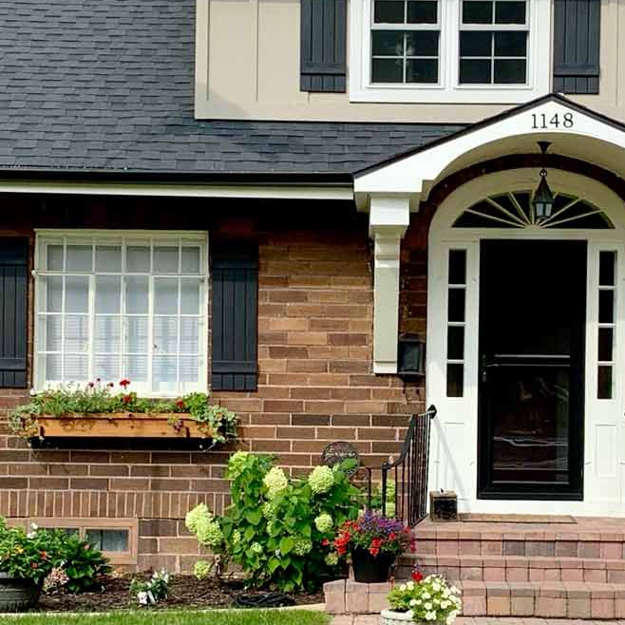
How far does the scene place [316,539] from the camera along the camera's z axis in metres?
10.9

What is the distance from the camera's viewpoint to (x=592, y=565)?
35.4 ft

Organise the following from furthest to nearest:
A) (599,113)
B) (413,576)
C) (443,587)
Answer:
(599,113)
(413,576)
(443,587)

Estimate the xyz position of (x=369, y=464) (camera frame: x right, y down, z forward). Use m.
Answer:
(0.46, 1.19, 12.01)

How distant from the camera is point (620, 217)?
1198 centimetres

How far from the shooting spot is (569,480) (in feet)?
39.9

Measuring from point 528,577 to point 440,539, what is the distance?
69 centimetres

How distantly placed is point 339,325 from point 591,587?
2881 mm

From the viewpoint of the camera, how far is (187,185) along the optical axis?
1163 cm

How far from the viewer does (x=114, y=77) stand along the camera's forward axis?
13023 millimetres

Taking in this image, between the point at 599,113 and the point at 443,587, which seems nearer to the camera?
the point at 443,587

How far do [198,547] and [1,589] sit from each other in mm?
1940

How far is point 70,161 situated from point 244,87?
5.42ft

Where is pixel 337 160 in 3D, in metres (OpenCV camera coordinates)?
(0.20, -1.20, 11.84)

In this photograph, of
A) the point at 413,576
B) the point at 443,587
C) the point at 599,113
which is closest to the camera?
the point at 443,587

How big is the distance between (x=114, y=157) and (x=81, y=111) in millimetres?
881

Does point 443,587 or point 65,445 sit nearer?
point 443,587

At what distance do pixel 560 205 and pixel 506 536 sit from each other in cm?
281

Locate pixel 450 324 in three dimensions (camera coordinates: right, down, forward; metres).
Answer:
(1.11, 0.10, 12.14)

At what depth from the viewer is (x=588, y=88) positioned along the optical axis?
1227 cm

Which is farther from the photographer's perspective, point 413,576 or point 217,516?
point 217,516

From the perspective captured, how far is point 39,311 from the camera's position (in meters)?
12.3

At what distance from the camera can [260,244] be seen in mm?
12059
